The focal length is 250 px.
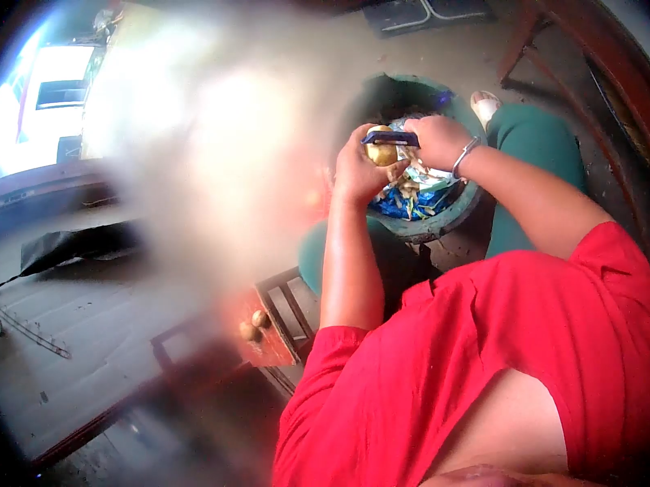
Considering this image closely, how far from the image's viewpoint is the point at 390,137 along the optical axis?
1.038 feet

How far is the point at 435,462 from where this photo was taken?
0.357 feet

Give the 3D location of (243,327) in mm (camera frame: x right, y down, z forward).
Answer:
(-268, 270, 754)

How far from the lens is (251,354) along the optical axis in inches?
32.37

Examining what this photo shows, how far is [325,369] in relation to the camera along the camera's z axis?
0.808 ft

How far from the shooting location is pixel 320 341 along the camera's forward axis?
294mm

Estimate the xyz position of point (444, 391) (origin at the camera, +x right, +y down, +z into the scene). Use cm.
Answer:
(8.5, 10.8, 14.3)

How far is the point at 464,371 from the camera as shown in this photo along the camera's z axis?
0.147m

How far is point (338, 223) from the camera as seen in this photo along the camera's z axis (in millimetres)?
336

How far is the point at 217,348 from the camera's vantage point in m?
0.856

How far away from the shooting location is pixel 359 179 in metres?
0.322
